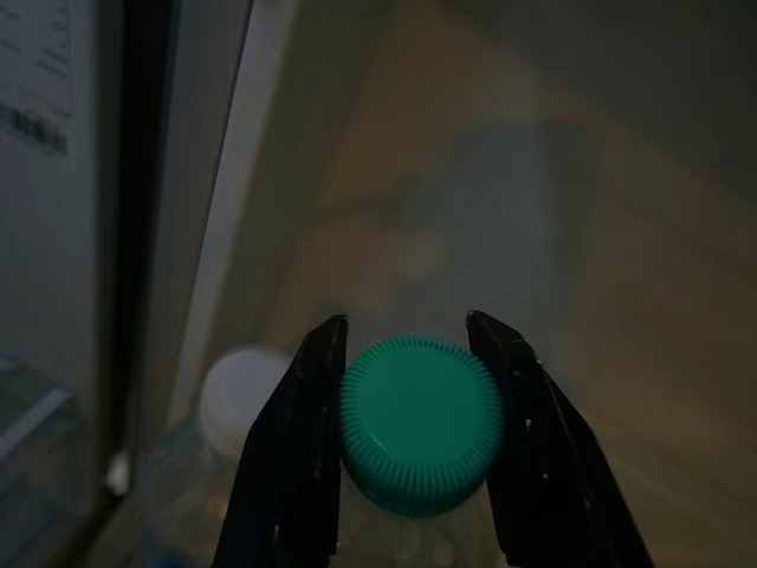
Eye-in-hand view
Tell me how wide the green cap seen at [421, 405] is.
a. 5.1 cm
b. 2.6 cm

b

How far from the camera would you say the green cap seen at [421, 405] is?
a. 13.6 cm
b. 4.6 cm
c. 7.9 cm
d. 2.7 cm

c

